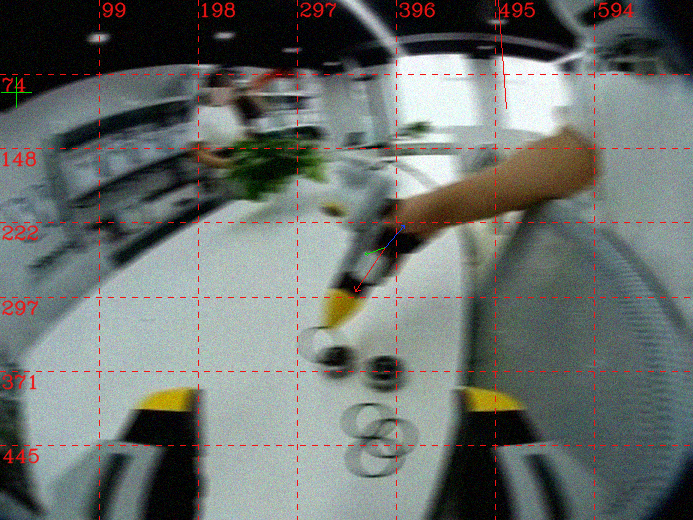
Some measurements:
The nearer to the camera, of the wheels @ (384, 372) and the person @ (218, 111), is the wheels.
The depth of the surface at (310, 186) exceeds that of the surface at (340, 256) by 0.716 metres.
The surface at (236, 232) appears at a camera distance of 0.831 metres.
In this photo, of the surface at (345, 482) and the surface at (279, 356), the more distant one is the surface at (279, 356).
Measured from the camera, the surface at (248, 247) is 0.694 metres away.
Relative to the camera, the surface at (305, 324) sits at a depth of 0.379 metres.
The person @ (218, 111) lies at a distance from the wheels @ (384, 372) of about 1.946 metres.
